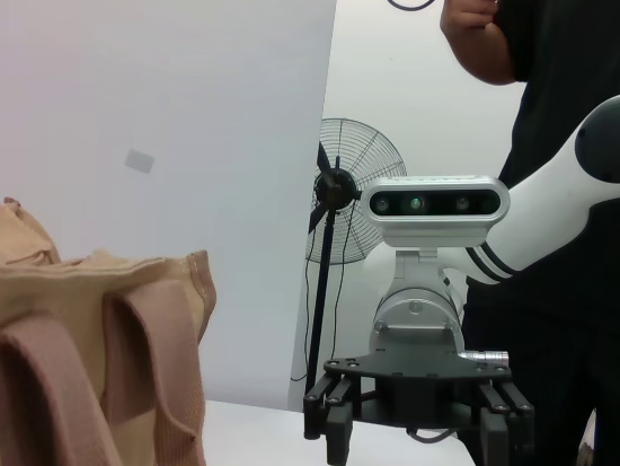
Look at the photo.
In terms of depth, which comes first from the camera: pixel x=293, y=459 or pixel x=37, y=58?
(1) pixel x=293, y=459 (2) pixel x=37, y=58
1
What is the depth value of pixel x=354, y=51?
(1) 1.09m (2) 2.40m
2
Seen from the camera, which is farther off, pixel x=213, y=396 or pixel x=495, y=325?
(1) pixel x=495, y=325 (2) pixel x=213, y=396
1
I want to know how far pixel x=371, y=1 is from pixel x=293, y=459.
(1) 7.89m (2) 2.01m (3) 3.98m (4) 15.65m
2
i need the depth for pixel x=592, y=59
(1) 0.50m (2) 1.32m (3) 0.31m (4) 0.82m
4
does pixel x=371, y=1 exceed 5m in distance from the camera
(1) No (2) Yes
1
